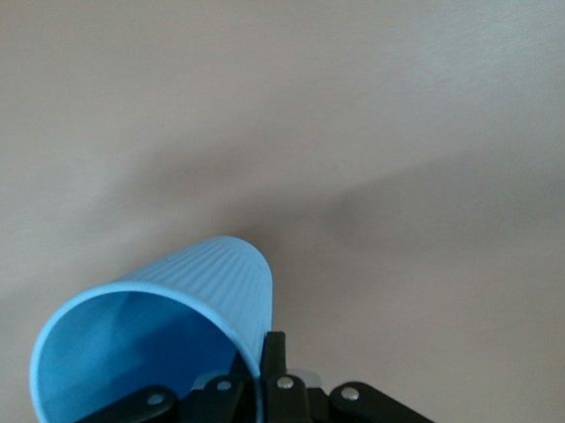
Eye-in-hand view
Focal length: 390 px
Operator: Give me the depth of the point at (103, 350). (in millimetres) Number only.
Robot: 166
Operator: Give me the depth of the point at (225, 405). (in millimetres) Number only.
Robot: 106
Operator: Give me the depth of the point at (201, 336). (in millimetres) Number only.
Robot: 215
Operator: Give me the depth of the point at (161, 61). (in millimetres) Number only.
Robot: 347
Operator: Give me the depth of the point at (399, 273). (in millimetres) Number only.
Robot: 345
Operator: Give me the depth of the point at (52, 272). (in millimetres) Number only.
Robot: 409
